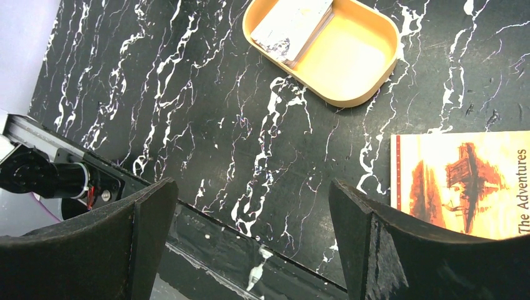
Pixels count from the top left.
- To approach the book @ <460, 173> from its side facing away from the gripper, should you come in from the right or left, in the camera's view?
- Right.
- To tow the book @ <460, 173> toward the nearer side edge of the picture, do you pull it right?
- Yes.
